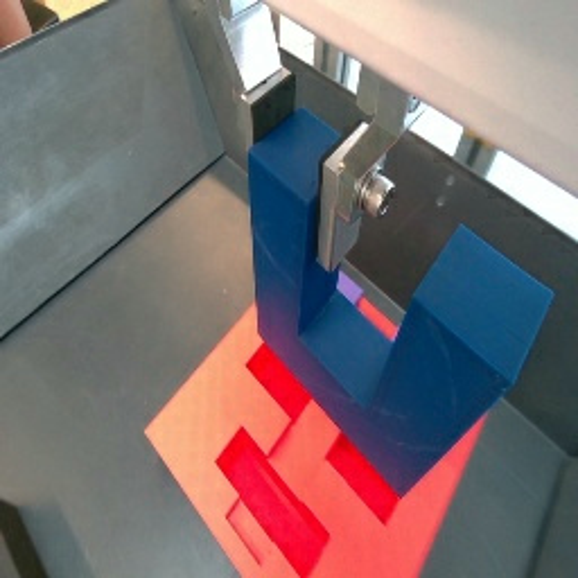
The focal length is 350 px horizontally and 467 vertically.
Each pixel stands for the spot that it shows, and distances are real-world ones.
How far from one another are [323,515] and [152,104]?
45.6 cm

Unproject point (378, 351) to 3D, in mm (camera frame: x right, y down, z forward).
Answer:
(47, 23, 173)

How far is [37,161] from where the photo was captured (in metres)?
0.432

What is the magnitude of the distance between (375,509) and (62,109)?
0.504 metres

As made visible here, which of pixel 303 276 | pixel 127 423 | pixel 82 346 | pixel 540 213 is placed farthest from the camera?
pixel 82 346

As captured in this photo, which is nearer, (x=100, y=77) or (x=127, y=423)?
(x=127, y=423)

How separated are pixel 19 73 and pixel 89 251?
17.6cm

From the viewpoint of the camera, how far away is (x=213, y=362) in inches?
13.78

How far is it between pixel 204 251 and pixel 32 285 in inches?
8.25

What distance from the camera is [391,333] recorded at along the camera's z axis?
368mm

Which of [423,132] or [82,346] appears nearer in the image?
[423,132]

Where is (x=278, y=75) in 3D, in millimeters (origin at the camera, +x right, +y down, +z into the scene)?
(-1, -60, 131)

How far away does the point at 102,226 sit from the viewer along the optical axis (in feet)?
1.539

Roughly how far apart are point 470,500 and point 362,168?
342 millimetres

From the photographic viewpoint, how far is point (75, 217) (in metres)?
0.453

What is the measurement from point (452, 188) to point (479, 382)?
273 millimetres

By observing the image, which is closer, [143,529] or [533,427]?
[143,529]

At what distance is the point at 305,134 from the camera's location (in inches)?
5.31

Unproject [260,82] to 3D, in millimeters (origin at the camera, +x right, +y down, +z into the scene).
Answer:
(-8, -57, 128)

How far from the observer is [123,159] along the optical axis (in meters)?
0.482

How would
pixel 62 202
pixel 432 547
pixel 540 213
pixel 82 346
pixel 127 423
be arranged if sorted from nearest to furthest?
pixel 540 213
pixel 432 547
pixel 127 423
pixel 82 346
pixel 62 202

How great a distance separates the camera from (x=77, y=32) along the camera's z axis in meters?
0.453

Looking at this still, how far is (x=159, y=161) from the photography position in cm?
50.9
